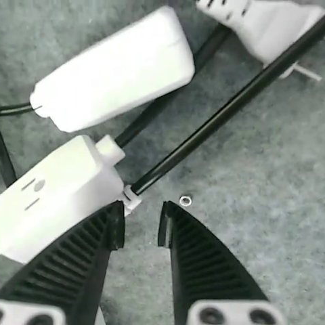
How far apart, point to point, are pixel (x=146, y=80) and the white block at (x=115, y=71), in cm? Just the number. 1.0
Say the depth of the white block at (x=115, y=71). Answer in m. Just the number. 0.100
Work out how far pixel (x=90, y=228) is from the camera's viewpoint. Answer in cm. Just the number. 10.8
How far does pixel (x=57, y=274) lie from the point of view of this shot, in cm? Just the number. 8.7
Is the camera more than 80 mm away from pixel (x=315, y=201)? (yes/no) Yes
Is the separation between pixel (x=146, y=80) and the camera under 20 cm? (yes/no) Yes
